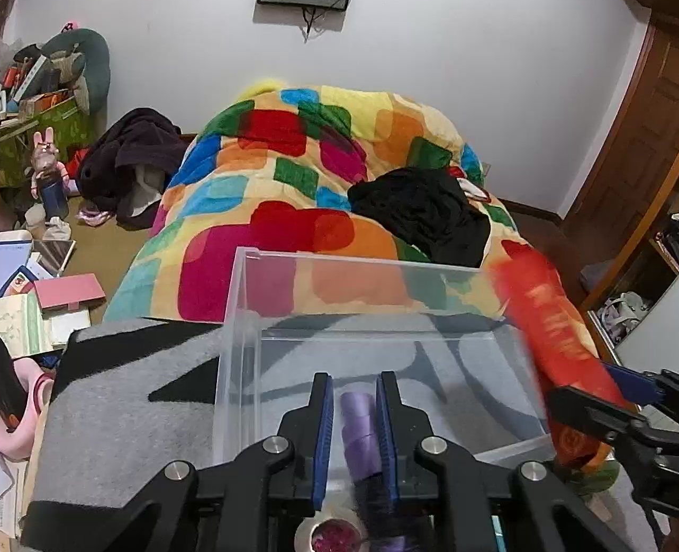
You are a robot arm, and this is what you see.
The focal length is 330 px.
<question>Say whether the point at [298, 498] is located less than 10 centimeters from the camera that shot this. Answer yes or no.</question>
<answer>Yes</answer>
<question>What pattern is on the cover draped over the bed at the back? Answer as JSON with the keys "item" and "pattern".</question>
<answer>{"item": "bed cover", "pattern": "multicolored rounded squares and blocks"}</answer>
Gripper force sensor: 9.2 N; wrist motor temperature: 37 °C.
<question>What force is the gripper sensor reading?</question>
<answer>9.2 N</answer>
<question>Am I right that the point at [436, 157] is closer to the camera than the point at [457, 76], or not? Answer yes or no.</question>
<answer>Yes</answer>
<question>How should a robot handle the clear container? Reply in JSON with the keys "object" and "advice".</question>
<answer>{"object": "clear container", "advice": "Grip it gently by the rim or sides, avoid squeezing hard enough to crack it, and keep it level while moving it."}</answer>
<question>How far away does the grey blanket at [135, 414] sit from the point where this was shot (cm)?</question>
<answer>17.1</answer>
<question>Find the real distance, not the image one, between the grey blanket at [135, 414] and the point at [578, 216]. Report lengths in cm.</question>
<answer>260.9</answer>
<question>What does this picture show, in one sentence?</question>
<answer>Black robot grippers work around a clear plastic bin in a cluttered bedroom, with a colorful bedcover, dark clothing and assorted belongings in the background.</answer>
